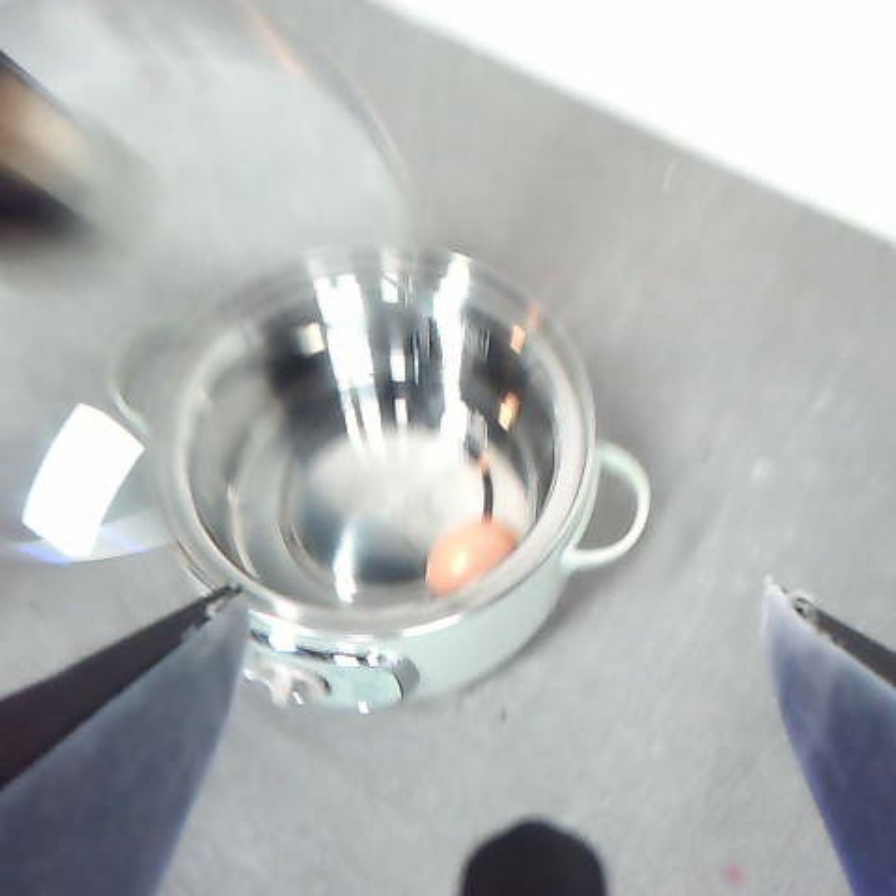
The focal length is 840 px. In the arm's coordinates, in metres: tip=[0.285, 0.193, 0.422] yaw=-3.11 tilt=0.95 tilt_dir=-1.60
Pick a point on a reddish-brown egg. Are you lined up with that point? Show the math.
Reddish-brown egg: pixel (471, 553)
Going straight down, the gripper lands at: (453, 881)
Offset right in the picture ≈ -0.001 m
Offset up in the picture ≈ 0.150 m
Picture right, in the arm's axes = (cos(yaw), sin(yaw)) = (cos(-3.11), sin(-3.11)) = (-1.000, -0.032)
Picture up, in the arm's axes = (-sin(yaw), cos(yaw)) = (0.032, -1.000)
Move = offset right × picture right + offset up × picture up = -0.001 × (-1.000, -0.032) + 0.150 × (0.032, -1.000) = (0.006, -0.150) m
New position = tip + move = (0.285, 0.193) + (0.006, -0.150) = (0.291, 0.043) m
Distance to move = √(0.006² + (-0.150)²) = 0.150 m
Lined up (within 0.02 m)? 0.150 ≥ 0.02, so no
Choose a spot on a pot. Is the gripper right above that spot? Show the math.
Pot: pixel (491, 646)
Going straight down, the gripper lands at: (453, 881)
Offset right in the picture ≈ 0.013 m
Offset up in the picture ≈ 0.107 m
Picture right, in the arm's axes = (cos(yaw), sin(yaw)) = (cos(-3.11), sin(-3.11)) = (-1.000, -0.032)
Picture up, in the arm's axes = (-sin(yaw), cos(yaw)) = (0.032, -1.000)
Move = offset right × picture right + offset up × picture up = 0.013 × (-1.000, -0.032) + 0.107 × (0.032, -1.000) = (-0.010, -0.107) m
New position = tip + move = (0.285, 0.193) + (-0.010, -0.107) = (0.275, 0.086) m
Distance to move = √((-0.010)² + (-0.107)²) = 0.107 m
Lined up (within 0.02 m)? 0.107 ≥ 0.02, so no
